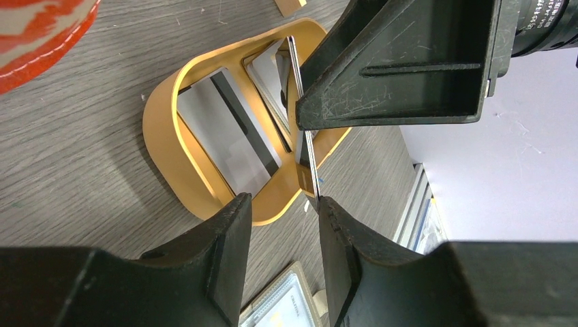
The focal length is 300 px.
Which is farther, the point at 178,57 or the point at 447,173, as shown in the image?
the point at 447,173

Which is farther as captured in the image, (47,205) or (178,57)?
(178,57)

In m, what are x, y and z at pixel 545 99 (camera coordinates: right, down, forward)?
(0.358, -0.092, 0.406)

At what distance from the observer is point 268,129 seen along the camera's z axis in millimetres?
234

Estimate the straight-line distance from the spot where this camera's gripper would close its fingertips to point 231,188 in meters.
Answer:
0.062

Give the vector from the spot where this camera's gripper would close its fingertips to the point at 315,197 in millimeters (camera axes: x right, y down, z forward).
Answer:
(16, -2, 0)

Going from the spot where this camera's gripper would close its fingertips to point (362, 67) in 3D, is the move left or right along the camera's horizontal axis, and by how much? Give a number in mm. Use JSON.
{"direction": "right", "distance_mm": 35}

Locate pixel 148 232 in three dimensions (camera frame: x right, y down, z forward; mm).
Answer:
(-78, 37, 162)

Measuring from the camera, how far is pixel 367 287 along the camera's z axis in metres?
0.056

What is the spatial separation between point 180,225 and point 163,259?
11.9 cm

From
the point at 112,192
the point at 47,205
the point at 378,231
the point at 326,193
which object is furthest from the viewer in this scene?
the point at 378,231

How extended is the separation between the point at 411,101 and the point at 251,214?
9.1 cm

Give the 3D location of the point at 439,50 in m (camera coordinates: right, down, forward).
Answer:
(0.066, -0.051, 0.128)

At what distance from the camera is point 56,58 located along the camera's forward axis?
0.134 meters

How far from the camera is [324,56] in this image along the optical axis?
181 mm

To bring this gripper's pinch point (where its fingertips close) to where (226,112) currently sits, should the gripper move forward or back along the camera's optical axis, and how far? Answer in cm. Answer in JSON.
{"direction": "forward", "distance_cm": 5.3}

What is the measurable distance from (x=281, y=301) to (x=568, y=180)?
49.4 cm

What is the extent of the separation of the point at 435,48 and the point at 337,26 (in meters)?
0.069

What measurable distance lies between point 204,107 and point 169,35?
0.052 m

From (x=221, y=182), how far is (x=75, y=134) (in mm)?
84

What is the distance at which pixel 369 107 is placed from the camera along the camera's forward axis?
0.441 feet

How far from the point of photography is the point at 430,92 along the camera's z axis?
0.442 feet

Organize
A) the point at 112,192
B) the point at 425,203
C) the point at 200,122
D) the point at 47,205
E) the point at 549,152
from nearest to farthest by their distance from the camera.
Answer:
1. the point at 47,205
2. the point at 112,192
3. the point at 200,122
4. the point at 549,152
5. the point at 425,203

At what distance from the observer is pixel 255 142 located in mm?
219

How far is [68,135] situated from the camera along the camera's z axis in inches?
5.52

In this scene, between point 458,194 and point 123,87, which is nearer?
point 123,87

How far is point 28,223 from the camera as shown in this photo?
0.410ft
